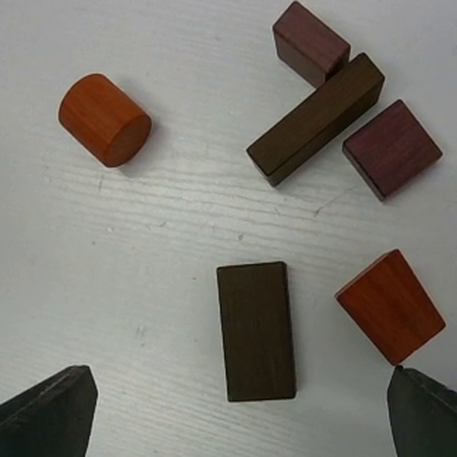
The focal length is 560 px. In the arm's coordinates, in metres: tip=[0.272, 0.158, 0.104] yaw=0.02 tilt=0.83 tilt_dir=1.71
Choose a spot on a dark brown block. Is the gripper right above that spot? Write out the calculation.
Dark brown block: pixel (253, 295)
Where the gripper would land: (269, 343)
Gap right in the picture ≈ -0.007 m
Gap up in the picture ≈ 0.020 m
Picture right, in the arm's axes = (cos(yaw), sin(yaw)) = (cos(0.02), sin(0.02)) = (1.000, 0.020)
Picture up, in the arm's axes = (-sin(yaw), cos(yaw)) = (-0.020, 1.000)
Move = gap right × picture right + gap up × picture up = -0.007 × (1.000, 0.020) + 0.020 × (-0.020, 1.000) = (-0.007, 0.020) m
Goal = tip + move = (0.272, 0.158) + (-0.007, 0.020) = (0.265, 0.178) m
Length of the move = √((-0.007)² + 0.020²) = 0.021 m
Lined up (within 0.02 m)? 0.021 ≥ 0.02, so no
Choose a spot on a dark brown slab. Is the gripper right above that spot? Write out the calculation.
Dark brown slab: pixel (314, 48)
Where the gripper would land: (269, 343)
Gap right in the picture ≈ 0.020 m
Gap up in the picture ≈ 0.117 m
Picture right, in the arm's axes = (cos(yaw), sin(yaw)) = (cos(0.02), sin(0.02)) = (1.000, 0.020)
Picture up, in the arm's axes = (-sin(yaw), cos(yaw)) = (-0.020, 1.000)
Move = gap right × picture right + gap up × picture up = 0.020 × (1.000, 0.020) + 0.117 × (-0.020, 1.000) = (0.018, 0.117) m
Goal = tip + move = (0.272, 0.158) + (0.018, 0.117) = (0.290, 0.275) m
Length of the move = √(0.018² + 0.117²) = 0.118 m
Lined up (within 0.02 m)? 0.118 ≥ 0.02, so no
